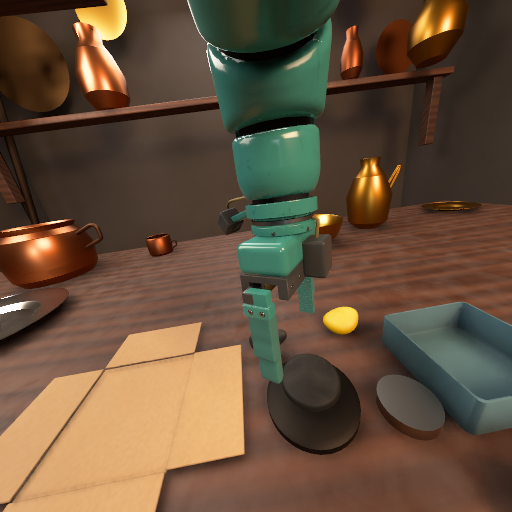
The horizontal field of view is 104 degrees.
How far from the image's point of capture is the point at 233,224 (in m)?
0.245

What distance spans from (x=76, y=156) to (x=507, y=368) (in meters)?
2.722

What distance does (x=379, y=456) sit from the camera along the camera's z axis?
191 millimetres

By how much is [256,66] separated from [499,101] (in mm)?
2217

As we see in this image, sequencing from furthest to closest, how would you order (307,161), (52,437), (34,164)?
(34,164)
(52,437)
(307,161)

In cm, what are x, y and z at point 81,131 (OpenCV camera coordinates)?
(-154.7, -110.4, 176.3)

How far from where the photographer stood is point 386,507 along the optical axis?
0.532 ft

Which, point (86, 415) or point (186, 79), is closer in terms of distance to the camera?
point (86, 415)

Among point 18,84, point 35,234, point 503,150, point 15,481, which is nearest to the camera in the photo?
point 15,481

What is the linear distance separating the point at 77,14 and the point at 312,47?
7.765 feet

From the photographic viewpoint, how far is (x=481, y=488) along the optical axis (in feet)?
0.540

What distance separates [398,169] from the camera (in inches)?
33.54

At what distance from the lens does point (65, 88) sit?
5.006ft

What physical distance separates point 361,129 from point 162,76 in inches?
74.06

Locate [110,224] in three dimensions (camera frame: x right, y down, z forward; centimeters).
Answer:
(-149.6, -32.4, 204.5)

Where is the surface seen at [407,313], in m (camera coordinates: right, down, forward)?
(0.227, 0.086, 0.299)

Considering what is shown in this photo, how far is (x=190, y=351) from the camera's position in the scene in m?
0.341

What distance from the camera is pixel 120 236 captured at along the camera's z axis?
6.869 feet

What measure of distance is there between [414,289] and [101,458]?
1.878 feet

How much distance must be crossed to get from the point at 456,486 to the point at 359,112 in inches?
98.47

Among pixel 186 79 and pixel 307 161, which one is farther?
pixel 186 79

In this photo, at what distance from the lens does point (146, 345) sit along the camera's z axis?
0.369 metres

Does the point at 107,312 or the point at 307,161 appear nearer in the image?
the point at 307,161
